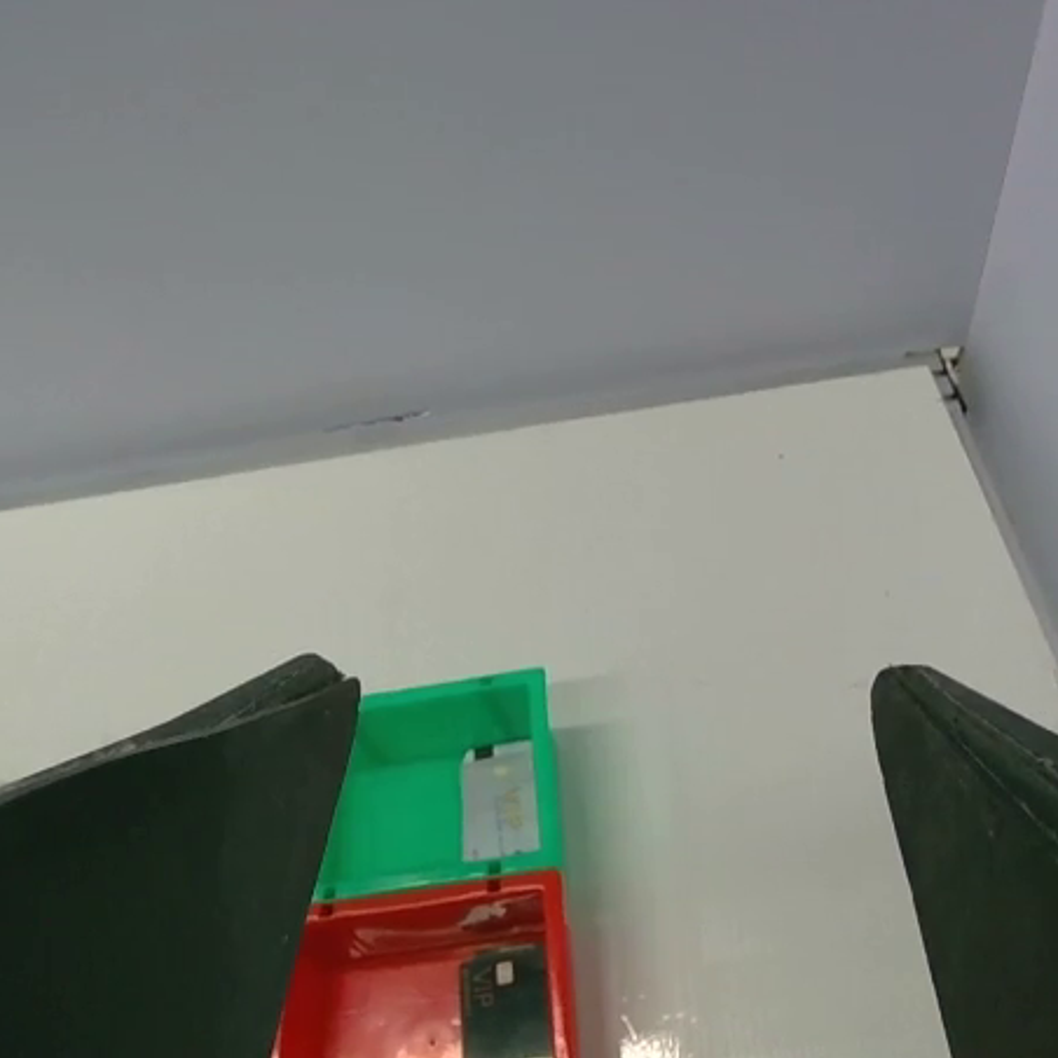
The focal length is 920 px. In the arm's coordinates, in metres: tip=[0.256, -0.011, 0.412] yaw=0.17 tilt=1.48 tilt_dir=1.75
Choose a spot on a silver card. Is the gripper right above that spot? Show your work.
Silver card: pixel (497, 808)
Where the gripper would land: (722, 1033)
Error right in the image ≈ -0.132 m
Error up in the image ≈ 0.126 m
Image right, in the arm's axes = (cos(yaw), sin(yaw)) = (cos(0.17), sin(0.17)) = (0.986, 0.169)
Image up, in the arm's axes = (-sin(yaw), cos(yaw)) = (-0.169, 0.986)
Move = error right * image right + error up * image up = -0.132 * (0.986, 0.169) + 0.126 * (-0.169, 0.986) = (-0.151, 0.102) m
Target = tip + move = (0.256, -0.011) + (-0.151, 0.102) = (0.105, 0.091) m
Length of the move = sqrt((-0.151)^2 + 0.102^2) = 0.182 m
Lined up (within 0.02 m)? 0.182 >= 0.02, so no
